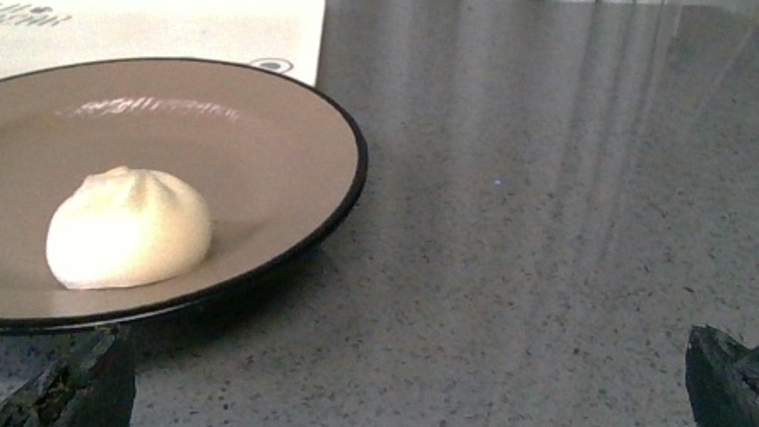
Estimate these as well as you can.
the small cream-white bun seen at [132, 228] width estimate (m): 0.06
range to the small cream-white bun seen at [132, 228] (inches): 9
